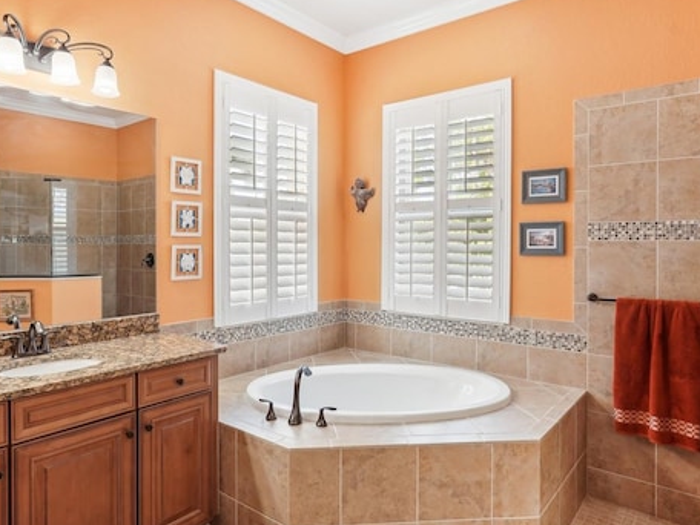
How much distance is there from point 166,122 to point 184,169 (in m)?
0.28

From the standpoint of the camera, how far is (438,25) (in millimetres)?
3501

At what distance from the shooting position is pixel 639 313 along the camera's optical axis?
9.12 feet

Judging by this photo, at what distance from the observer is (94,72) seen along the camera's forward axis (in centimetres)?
244

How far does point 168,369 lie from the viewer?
7.16 ft

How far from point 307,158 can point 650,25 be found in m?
2.15

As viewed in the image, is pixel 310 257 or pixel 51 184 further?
pixel 310 257

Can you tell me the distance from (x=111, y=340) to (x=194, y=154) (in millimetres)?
1150

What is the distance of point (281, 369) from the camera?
3.40 m

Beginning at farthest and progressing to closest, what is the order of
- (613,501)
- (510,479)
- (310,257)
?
(310,257) > (613,501) > (510,479)

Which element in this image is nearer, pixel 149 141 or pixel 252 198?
pixel 149 141

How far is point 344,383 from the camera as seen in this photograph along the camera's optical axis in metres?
3.39

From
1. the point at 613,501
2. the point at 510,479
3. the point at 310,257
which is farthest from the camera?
the point at 310,257

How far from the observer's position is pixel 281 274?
3506 mm

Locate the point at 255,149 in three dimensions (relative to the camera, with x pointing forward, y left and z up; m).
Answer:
(3.27, 0.62, 0.74)

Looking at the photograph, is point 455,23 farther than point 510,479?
Yes

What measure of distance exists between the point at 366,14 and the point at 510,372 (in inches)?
102

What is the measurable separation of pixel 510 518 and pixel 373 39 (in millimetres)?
3209

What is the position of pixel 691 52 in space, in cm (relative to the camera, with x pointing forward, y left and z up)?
(270, -172, 106)

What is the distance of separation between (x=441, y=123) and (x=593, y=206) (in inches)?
43.5

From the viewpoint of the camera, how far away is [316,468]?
2.19 m

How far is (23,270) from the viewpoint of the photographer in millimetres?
2227

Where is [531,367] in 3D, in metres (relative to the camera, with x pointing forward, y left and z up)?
(3.21, -1.10, -0.64)
